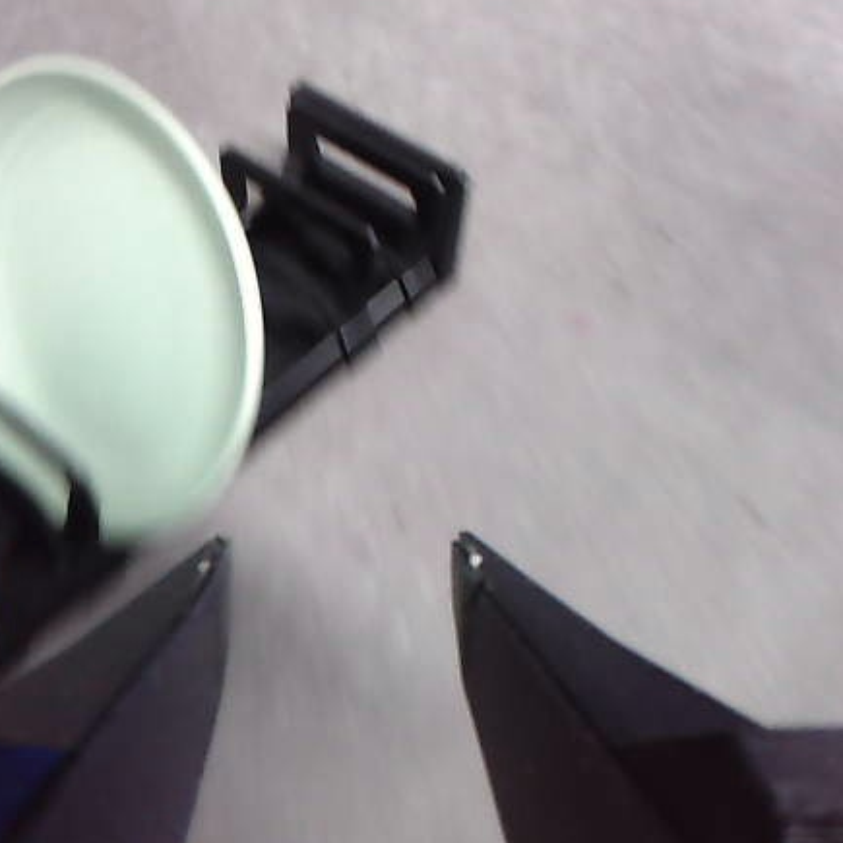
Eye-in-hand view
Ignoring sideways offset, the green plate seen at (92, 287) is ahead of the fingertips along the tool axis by 10 inches.
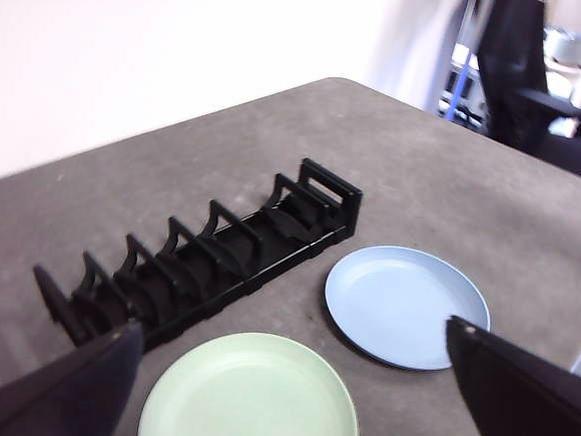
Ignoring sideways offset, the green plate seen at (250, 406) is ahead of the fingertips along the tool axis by 10 inches.
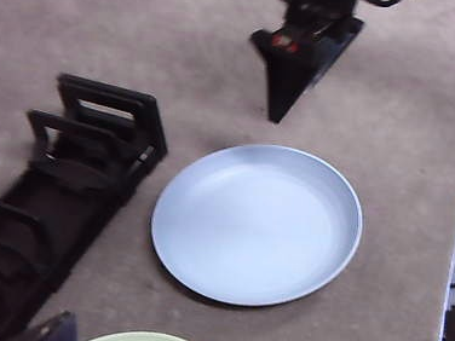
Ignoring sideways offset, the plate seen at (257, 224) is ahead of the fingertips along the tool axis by 16 inches.
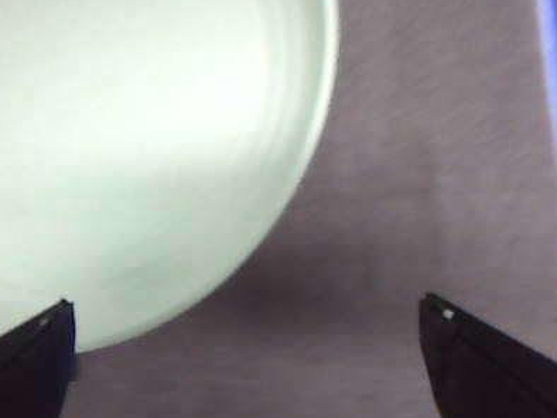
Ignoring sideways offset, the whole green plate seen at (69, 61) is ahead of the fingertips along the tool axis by 6 inches.
